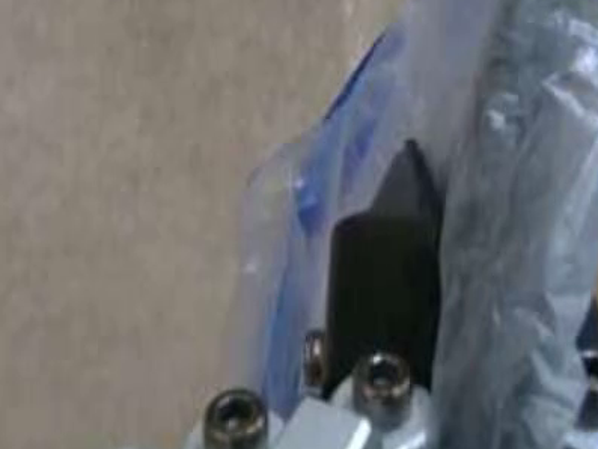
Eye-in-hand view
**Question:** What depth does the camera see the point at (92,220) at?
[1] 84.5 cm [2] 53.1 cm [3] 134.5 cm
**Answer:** [2] 53.1 cm

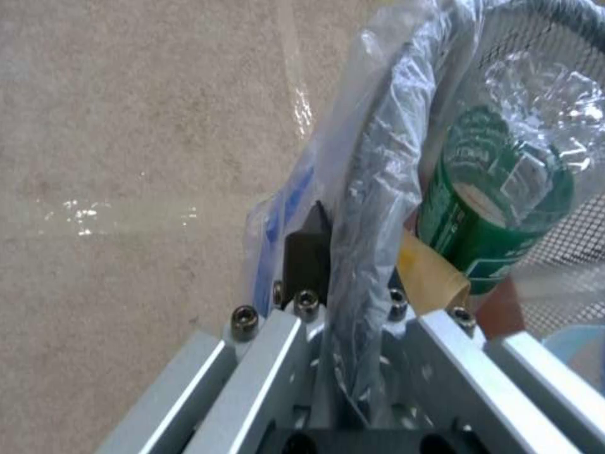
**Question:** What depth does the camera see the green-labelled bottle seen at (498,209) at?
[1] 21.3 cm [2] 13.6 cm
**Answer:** [2] 13.6 cm

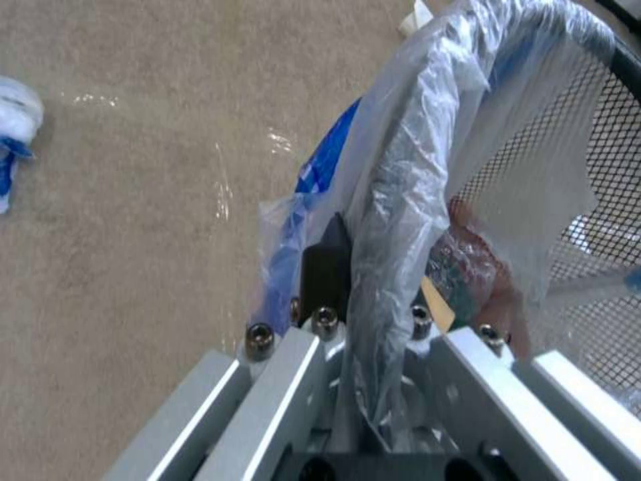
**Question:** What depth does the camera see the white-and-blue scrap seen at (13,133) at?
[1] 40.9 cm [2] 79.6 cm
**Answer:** [1] 40.9 cm

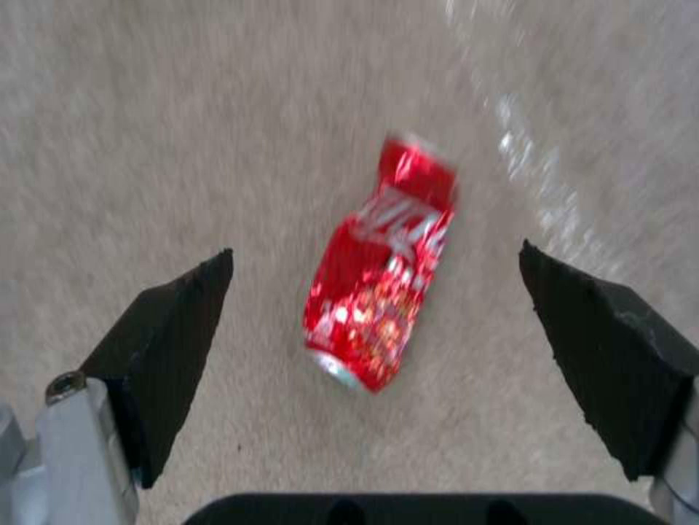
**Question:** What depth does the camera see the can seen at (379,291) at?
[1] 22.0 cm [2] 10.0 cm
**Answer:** [1] 22.0 cm

